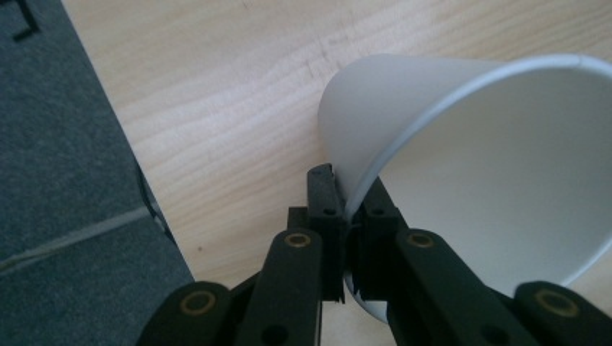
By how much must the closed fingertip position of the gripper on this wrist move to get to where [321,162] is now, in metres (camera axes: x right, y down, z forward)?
(0.000, -0.015, 0.096)

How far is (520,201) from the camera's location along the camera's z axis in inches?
5.85

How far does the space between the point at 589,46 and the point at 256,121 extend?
224 mm

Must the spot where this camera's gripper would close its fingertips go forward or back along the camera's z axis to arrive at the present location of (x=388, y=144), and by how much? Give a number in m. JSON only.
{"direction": "back", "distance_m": 0.036}

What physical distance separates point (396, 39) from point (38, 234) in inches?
46.14

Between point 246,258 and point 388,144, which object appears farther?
point 246,258

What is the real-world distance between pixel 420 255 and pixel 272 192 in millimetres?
152

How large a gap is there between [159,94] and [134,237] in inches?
35.05

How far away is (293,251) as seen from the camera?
6.9 centimetres

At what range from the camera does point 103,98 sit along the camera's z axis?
88.7cm

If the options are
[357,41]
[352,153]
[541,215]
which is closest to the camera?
[352,153]

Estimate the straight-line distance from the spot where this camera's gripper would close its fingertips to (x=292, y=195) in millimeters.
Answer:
100

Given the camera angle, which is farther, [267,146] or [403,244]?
[267,146]

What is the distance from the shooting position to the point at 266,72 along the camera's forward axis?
0.204m

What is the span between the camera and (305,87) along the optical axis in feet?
0.672

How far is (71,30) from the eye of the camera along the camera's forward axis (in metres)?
0.859

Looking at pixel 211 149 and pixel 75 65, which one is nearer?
pixel 211 149

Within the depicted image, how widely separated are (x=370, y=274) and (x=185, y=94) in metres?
0.174

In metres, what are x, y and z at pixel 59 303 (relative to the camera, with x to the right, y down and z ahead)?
(-0.770, 0.408, 0.971)

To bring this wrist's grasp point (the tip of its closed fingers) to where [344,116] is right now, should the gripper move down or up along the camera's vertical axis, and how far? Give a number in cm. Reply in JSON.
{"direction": "up", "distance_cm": 3.3}

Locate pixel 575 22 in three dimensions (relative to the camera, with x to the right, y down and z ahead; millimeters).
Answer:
(175, -98, 203)

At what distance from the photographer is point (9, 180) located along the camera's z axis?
91.4 centimetres

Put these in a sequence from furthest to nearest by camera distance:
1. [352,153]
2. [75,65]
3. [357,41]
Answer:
[75,65] → [357,41] → [352,153]

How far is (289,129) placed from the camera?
20.7 cm

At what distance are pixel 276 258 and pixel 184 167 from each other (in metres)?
0.162

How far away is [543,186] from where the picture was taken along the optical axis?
0.446ft

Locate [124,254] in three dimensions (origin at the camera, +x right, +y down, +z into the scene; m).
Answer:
(-0.556, 0.249, 0.954)
